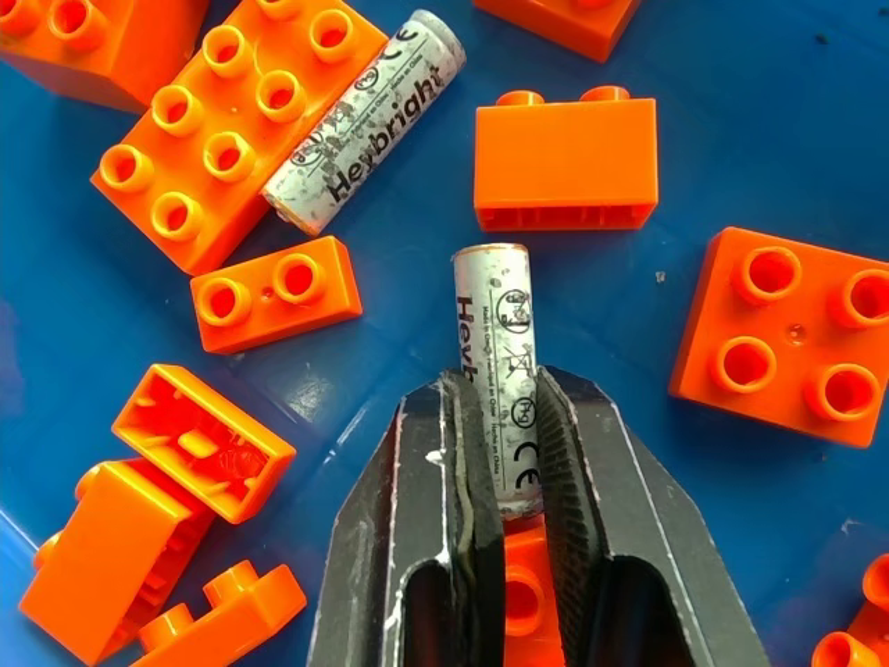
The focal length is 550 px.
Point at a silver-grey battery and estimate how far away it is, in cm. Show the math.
Position in the image: (492, 274)
Edges: (490, 245), (508, 518)
Apparent size = √((508 - 490)² + (518 - 245)²) = 274 px
Actual size ≈ 4.6 cm
Distance = focal length · actual size / apparent size = 550 · 4.6 / 274 = 9.2 cm
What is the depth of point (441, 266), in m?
0.11
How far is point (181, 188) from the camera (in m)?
0.11
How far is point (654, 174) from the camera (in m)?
0.09
